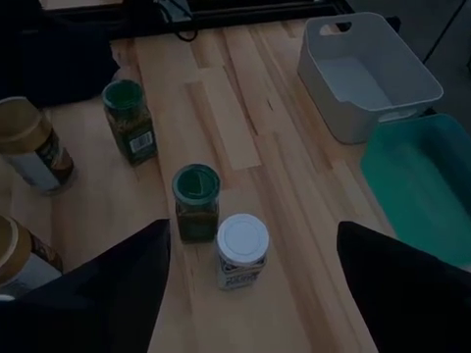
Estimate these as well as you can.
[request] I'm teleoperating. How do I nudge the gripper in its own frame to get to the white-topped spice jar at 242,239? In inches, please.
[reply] Go 0.1 in to the right, 3.5 in down and 5.6 in forward.
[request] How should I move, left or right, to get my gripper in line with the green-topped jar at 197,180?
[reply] Left!
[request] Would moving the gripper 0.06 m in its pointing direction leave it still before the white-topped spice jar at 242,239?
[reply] Yes.
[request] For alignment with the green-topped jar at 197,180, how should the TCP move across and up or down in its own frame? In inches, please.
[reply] The alignment correction needed for the green-topped jar at 197,180 in the gripper's frame is 1.6 in to the left and 2.0 in down.
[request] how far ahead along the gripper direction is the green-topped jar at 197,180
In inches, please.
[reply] Something like 7.2 in.
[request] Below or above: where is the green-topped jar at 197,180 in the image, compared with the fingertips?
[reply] In the image, the green-topped jar at 197,180 is above the fingertips.
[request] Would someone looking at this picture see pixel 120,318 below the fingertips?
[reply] Yes.
